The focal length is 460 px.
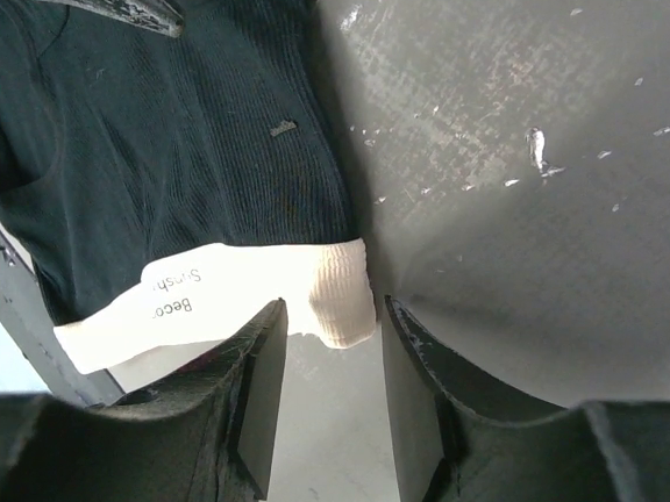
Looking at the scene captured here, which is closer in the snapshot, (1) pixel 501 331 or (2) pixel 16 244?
(1) pixel 501 331

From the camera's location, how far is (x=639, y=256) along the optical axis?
0.11 metres

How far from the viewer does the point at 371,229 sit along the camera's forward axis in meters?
0.15

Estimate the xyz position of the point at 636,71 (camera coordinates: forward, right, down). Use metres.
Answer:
(0.095, 0.065, -0.038)

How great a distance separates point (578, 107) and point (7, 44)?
0.940 feet

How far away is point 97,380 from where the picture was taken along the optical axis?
354 mm

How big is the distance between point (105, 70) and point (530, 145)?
0.596 feet

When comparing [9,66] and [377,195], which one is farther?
[9,66]

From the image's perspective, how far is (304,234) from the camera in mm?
152

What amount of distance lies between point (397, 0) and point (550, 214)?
2.74 inches

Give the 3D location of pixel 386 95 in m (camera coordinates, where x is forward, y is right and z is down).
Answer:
(0.131, 0.015, -0.045)

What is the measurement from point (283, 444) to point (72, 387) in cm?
24.7

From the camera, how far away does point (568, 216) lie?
4.46 inches

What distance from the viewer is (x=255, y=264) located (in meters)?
0.17

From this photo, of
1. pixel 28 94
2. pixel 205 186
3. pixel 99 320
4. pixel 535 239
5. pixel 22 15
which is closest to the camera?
pixel 535 239

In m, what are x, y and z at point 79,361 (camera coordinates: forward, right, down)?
(0.298, -0.166, 0.072)

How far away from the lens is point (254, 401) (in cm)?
9.0

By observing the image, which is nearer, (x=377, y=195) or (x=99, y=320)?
(x=377, y=195)

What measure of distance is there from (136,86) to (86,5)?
7.2cm

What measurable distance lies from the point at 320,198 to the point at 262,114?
0.04m

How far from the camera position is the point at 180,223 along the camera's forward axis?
19.8 centimetres

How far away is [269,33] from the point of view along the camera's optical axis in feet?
0.44

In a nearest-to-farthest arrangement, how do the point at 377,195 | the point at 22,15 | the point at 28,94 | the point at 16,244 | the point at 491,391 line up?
1. the point at 491,391
2. the point at 377,195
3. the point at 22,15
4. the point at 28,94
5. the point at 16,244
